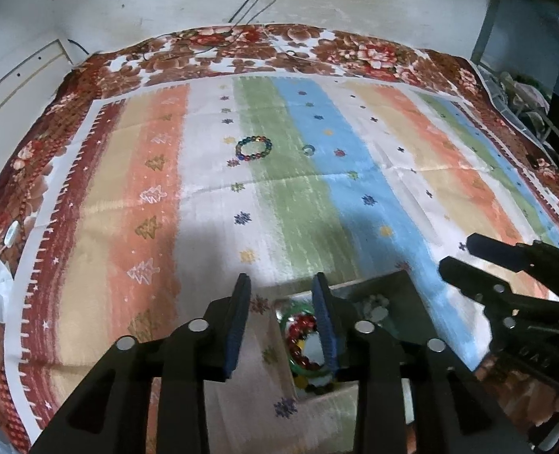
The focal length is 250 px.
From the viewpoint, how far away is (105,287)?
24.0 cm

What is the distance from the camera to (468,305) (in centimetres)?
25.6

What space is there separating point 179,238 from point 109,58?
0.922 meters

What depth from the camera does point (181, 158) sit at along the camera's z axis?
381 millimetres

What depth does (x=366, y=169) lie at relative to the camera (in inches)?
15.66

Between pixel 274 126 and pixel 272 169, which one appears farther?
pixel 274 126

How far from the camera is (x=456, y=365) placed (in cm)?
5.2

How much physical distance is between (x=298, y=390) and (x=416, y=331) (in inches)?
5.28

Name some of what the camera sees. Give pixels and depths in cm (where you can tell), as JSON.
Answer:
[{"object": "green bangle", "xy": [285, 319]}, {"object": "metal rack", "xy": [546, 118]}, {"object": "multicoloured bead bracelet", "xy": [254, 147]}, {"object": "small ring", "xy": [308, 149]}, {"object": "small dark metal tray", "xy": [379, 283], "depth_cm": 23.3}]

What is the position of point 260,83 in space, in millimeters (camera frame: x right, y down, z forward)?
(-51, -373, 557)

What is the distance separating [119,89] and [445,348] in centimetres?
85.5

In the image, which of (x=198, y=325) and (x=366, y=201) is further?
(x=366, y=201)

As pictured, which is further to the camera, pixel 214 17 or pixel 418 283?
pixel 214 17

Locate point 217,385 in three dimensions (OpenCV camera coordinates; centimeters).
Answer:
(-6.1, 15.6, 19.8)

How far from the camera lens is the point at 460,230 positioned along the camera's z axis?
1.109 feet

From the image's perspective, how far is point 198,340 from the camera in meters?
0.071

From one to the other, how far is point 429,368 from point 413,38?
1.384 m

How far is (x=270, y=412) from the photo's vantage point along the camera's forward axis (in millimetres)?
187
